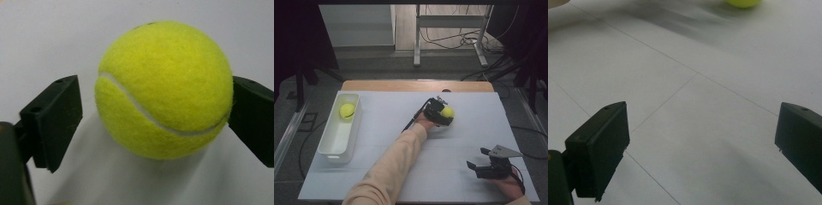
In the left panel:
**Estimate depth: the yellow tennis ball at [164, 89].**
Roughly 6.3 centimeters.

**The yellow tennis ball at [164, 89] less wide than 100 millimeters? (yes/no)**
Yes.

